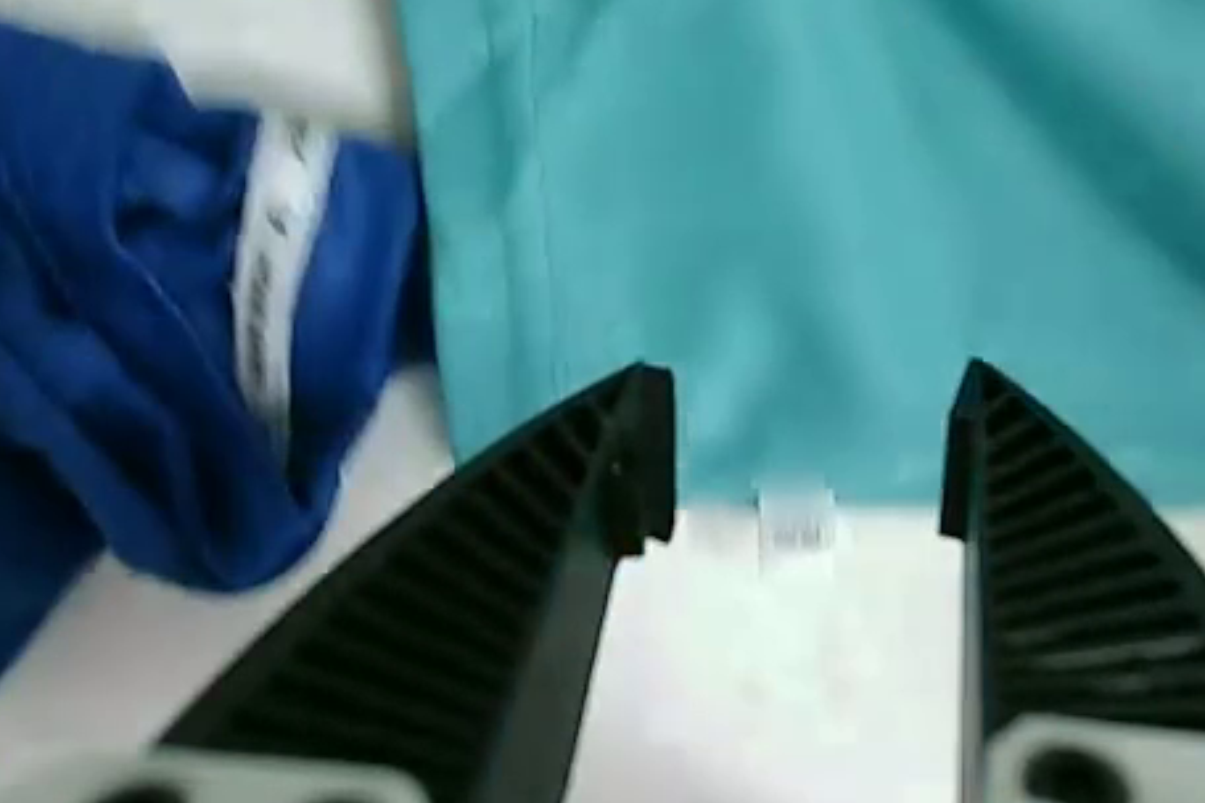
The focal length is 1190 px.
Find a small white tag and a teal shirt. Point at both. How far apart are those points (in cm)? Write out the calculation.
Small white tag: pixel (292, 162), depth: about 18.4 cm
Teal shirt: pixel (883, 22), depth: about 18.9 cm
Difference in the image plane: about 9.4 cm
Depth difference = 18.9 - 18.4 = 0.5 cm
Total distance = sqrt(difference in the image plane^2 + depth difference^2) = sqrt(9.4^2 + 0.5^2) = 9.4 cm
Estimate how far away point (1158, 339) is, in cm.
21.4
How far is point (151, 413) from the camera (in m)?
0.191
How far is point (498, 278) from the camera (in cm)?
19.5
